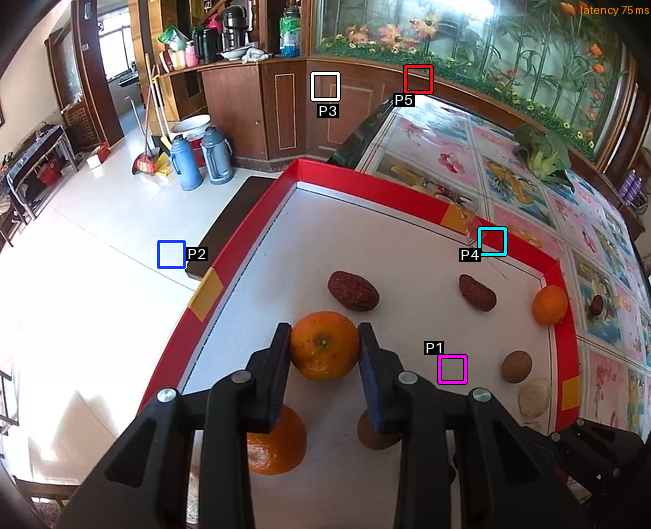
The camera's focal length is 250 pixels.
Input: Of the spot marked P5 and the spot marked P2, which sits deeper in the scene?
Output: spot marked P2
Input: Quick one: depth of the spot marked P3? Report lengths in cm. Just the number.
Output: 107.3
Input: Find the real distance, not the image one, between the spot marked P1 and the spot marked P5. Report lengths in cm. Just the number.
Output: 127.0
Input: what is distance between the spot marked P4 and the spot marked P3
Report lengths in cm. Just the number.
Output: 130.5
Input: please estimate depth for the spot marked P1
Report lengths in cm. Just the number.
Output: 12.8
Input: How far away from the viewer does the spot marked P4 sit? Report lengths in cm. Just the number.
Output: 17.9
